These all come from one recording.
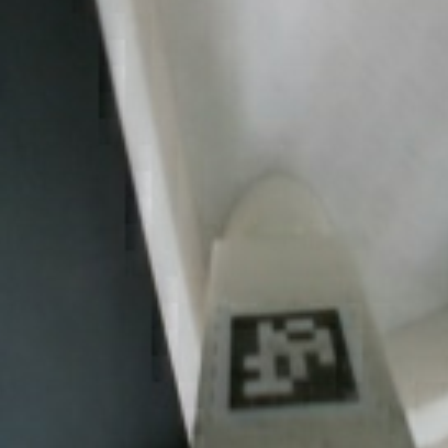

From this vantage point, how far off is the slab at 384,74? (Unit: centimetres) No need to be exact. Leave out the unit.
13
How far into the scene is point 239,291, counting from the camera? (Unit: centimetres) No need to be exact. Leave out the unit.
9
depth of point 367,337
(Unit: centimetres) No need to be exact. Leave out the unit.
8
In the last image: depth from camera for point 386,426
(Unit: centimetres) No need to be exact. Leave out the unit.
7
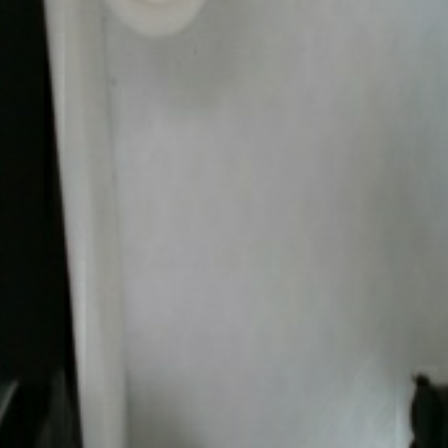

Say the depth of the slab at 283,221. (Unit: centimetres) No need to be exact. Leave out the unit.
13
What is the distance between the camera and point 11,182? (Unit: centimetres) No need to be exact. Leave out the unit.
12
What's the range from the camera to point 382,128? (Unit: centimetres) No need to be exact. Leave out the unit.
12
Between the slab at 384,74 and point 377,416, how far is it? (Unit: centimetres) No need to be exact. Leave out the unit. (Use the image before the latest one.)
8
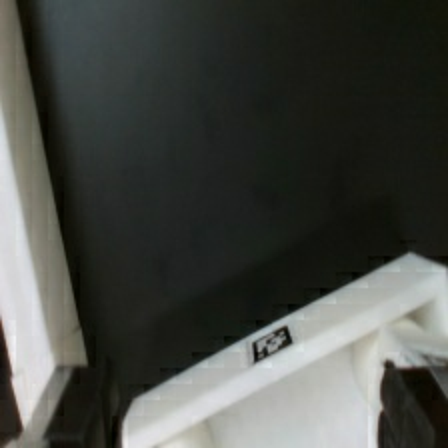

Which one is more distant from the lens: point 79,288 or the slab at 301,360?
point 79,288
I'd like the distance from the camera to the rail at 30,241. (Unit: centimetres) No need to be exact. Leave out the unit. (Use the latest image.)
16
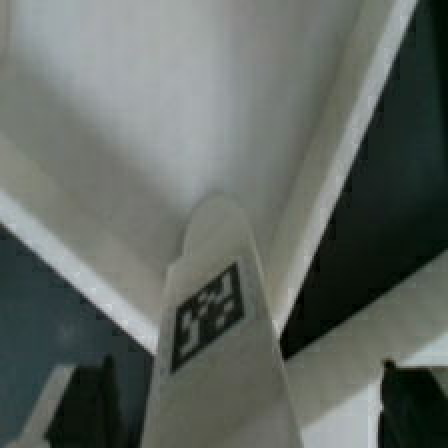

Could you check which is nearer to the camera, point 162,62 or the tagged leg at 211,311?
tagged leg at 211,311
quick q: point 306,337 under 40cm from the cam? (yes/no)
yes
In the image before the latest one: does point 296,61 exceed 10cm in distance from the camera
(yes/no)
yes
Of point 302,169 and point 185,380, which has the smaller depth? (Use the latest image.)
point 185,380
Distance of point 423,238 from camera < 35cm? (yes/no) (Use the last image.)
yes
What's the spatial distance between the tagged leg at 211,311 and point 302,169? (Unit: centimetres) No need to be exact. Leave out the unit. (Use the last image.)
7
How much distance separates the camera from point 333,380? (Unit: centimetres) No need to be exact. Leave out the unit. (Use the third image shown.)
18
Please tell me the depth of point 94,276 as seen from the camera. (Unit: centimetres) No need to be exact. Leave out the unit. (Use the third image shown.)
18
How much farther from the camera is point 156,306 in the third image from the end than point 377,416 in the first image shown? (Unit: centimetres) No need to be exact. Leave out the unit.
6
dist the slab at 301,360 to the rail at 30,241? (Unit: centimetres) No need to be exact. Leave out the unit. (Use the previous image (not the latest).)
14
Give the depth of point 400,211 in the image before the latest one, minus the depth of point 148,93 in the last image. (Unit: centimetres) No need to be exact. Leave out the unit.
4
